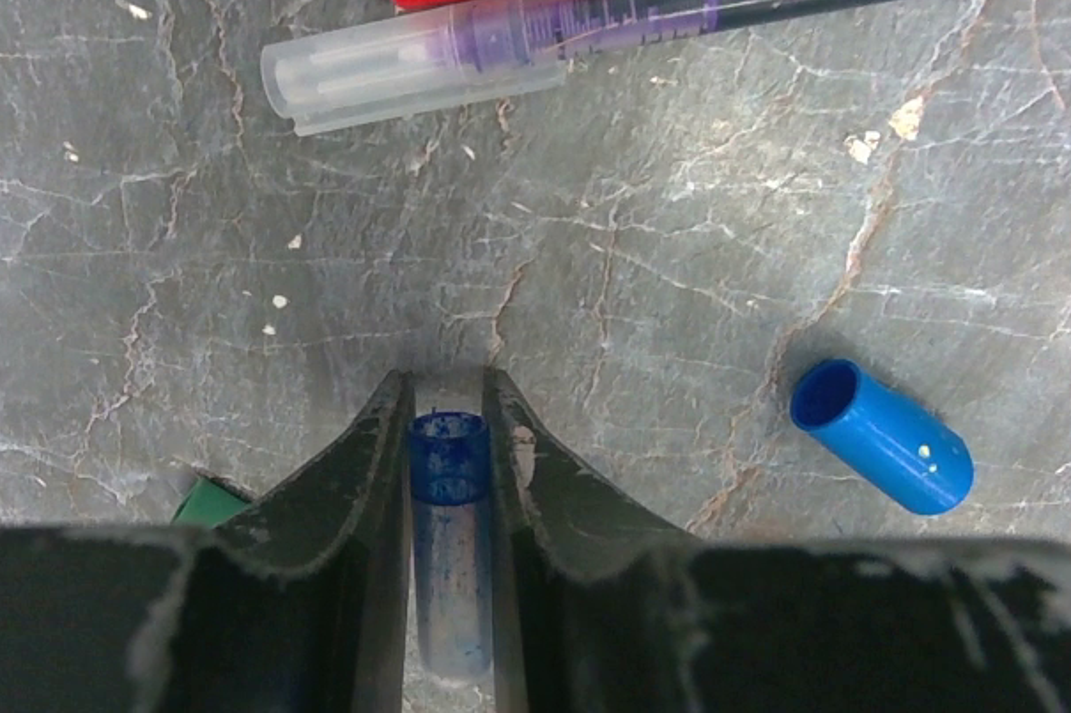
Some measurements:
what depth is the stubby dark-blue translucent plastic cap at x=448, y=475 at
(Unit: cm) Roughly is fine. 12 cm.
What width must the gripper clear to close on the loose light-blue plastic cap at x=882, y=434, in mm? 16 mm.
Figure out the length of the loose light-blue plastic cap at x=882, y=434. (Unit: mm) 34 mm.
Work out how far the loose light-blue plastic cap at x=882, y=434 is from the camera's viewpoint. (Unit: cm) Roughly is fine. 13 cm.
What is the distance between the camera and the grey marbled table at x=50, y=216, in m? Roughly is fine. 0.14 m.
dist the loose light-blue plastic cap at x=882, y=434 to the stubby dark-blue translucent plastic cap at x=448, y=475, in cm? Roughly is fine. 7 cm.
